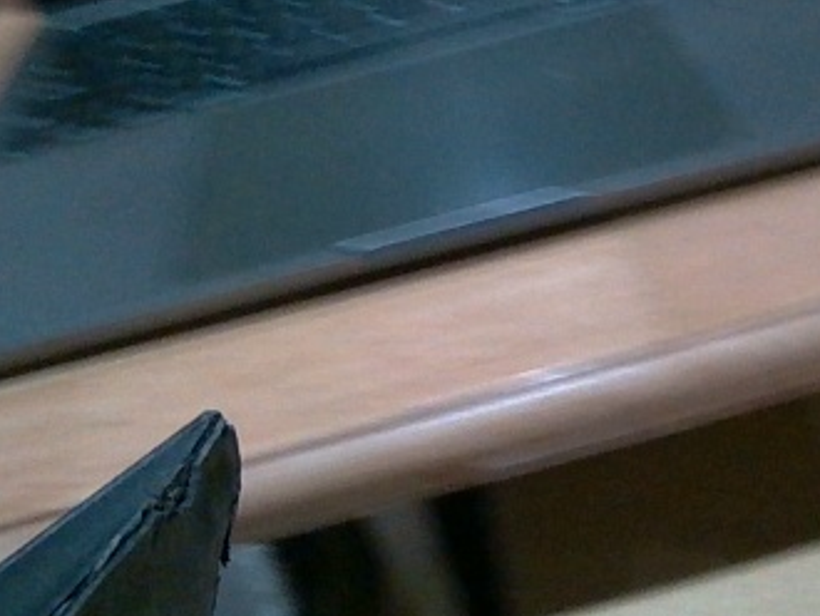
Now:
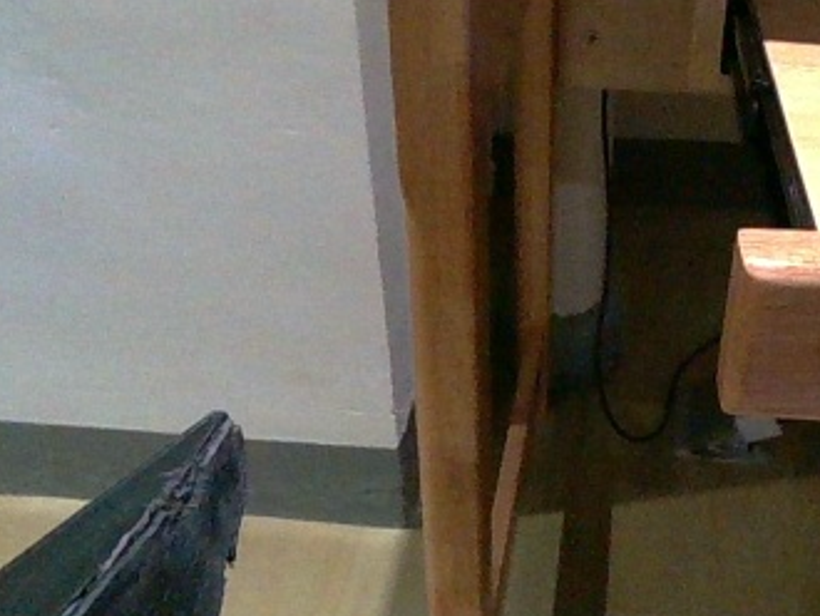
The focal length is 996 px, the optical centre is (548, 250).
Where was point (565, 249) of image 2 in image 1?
hidden
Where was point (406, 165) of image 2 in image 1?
out of view
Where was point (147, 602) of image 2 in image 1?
on the gripper
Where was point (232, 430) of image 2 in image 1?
on the gripper
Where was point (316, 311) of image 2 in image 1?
out of view
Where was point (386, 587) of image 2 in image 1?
out of view
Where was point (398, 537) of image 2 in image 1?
out of view
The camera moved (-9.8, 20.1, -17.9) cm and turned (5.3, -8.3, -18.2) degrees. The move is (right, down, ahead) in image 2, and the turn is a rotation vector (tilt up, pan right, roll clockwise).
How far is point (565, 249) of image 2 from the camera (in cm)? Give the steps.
In image 1: hidden, so can't triangulate
Estimated depth ≈ 107.0 cm
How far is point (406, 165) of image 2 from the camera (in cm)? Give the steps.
In image 1: out of view, so can't triangulate
Estimated depth ≈ 46.9 cm
